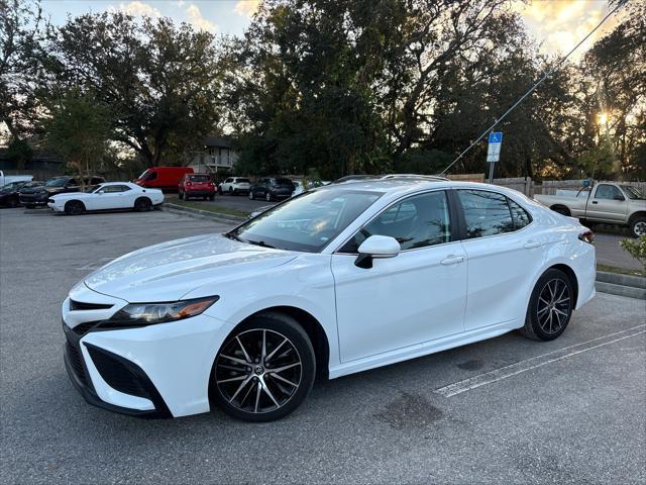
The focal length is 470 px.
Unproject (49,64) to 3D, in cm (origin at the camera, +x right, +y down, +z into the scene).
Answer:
(-2187, -1427, 3794)

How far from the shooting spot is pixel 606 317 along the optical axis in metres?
5.70

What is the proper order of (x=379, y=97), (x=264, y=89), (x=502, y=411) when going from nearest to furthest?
(x=502, y=411), (x=379, y=97), (x=264, y=89)

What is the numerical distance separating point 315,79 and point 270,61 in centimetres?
1116

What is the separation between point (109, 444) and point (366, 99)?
23.9 m

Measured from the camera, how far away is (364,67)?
2617 centimetres

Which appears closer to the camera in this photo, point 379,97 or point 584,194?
point 584,194

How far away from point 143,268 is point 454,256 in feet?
7.98

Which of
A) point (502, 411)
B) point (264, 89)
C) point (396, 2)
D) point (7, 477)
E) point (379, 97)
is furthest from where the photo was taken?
point (264, 89)

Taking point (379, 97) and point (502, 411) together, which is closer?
point (502, 411)

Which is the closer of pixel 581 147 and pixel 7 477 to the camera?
pixel 7 477

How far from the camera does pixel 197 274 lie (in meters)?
3.07

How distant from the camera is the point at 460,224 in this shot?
4141 mm

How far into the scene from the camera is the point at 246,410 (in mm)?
3127

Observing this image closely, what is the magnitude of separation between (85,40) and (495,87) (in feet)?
104

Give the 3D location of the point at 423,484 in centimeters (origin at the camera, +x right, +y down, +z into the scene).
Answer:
(55, 132, 258)

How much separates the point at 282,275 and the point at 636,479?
236 cm

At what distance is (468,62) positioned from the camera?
91.5 ft

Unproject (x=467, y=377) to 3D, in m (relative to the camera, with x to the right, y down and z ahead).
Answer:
(1.21, 1.13, 3.96)

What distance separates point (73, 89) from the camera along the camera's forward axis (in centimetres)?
2828

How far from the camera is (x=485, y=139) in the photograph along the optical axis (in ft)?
94.4

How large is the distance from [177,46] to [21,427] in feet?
136

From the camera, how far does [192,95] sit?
41.7m
